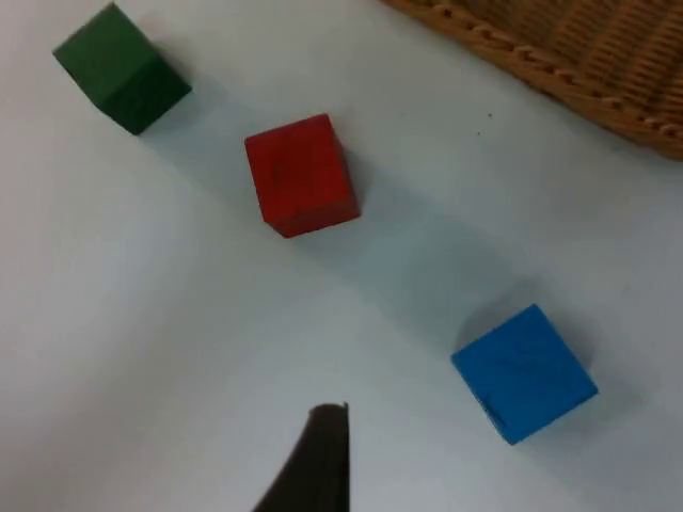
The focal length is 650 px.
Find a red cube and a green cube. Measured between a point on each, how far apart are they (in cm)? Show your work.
Red cube: pixel (300, 175), depth ~ 34.3 cm
Green cube: pixel (122, 67), depth ~ 37.2 cm
Gap across the image ~ 12.1 cm
Depth gap = 37.2 - 34.3 = 2.9 cm
Distance = sqrt(gap across the image**2 + depth gap**2) = sqrt(12.1**2 + 2.9**2) = 12.4 cm
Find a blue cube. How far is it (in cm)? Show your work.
Position in the image: (524, 372)
Edge pixels: (495, 328), (554, 421)
Span in pixels = sqrt((554 - 495)**2 + (421 - 328)**2) = 110 px
Real span ~ 5.0 cm
Distance from the camera = focal length * real span / span in pixels = 650 * 5.0 / 110 = 29.5 cm
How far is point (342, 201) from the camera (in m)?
0.34
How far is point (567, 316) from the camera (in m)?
0.36
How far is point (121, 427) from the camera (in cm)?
38.5
